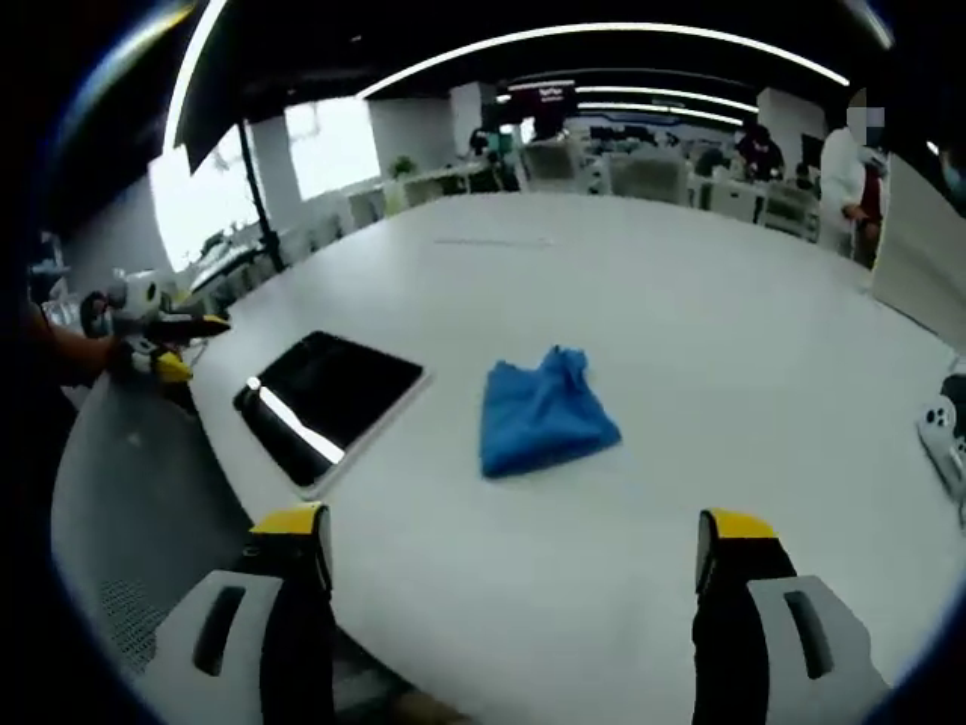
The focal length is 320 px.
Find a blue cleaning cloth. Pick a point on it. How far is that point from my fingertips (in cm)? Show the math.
Where the fingertips would meet: at (523, 498), depth ≈ 12.8 cm
Blue cleaning cloth: at (545, 419), depth ≈ 21.4 cm
Ahead = object depth - fingertip depth = 21.4 - 12.8 = 8.6 cm
Right of the fingertips ≈ 2.2 cm
Down from the fingertips ≈ -2.1 cm
Total distance = √(ahead² + right² + down²) = √(8.6² + 2.2² + (-2.1)²) = 9.1 cm
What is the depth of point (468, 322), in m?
0.359
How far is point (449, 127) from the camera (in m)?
5.153
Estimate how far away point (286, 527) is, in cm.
7.5
